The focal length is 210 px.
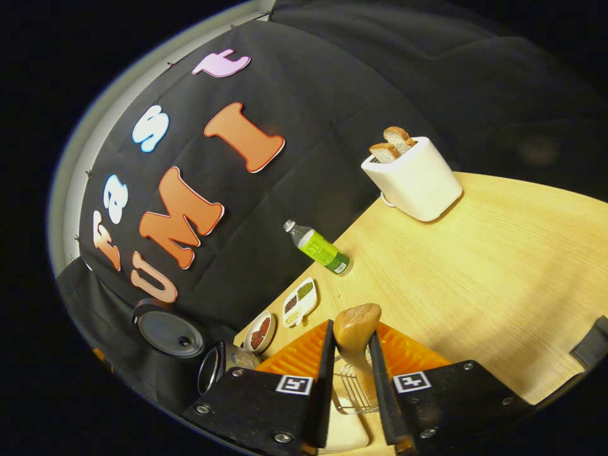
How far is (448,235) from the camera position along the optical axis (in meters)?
0.30

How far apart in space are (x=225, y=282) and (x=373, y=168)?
74.7cm

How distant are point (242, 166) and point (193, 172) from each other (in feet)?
0.65

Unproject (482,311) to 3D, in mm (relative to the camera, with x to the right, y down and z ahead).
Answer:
(211, 119, 155)

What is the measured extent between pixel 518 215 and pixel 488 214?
0.06 metres

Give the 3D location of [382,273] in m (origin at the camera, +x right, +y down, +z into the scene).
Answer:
(0.160, 0.109, 0.384)

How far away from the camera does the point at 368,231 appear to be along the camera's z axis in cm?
56.4

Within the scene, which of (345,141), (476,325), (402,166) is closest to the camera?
(476,325)

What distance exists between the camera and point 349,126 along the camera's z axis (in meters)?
0.62

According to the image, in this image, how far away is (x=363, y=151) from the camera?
65.4 centimetres

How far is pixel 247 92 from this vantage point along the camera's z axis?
1.841 feet

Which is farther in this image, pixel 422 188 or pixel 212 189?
pixel 212 189

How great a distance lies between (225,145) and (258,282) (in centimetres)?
60.5

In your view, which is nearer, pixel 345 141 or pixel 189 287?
pixel 345 141

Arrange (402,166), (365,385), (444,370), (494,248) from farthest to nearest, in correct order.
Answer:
(402,166), (494,248), (365,385), (444,370)

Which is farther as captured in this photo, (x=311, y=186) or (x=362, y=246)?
(x=311, y=186)

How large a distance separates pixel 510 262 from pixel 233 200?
762mm

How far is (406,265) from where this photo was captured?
1.120 ft

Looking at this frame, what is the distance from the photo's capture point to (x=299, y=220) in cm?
73.0

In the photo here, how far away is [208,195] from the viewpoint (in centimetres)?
67.1

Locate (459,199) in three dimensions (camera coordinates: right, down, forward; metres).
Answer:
(0.315, -0.072, 0.323)

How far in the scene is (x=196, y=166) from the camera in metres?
0.64

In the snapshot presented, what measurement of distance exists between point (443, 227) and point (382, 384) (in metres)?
0.36
